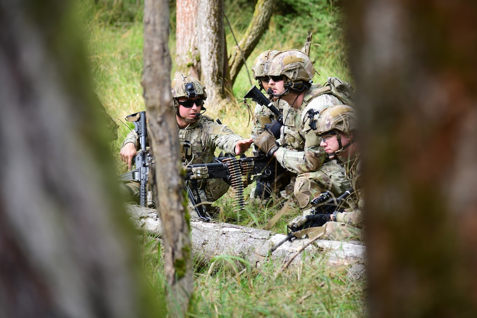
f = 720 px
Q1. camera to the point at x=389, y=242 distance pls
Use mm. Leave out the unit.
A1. 1902

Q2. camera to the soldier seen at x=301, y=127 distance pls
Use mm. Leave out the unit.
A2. 4109

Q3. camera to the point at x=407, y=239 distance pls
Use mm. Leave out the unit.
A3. 1887

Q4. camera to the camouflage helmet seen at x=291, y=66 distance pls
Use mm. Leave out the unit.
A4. 4178

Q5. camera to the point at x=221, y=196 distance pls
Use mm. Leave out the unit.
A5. 4277

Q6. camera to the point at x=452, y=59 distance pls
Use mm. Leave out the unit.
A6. 1844

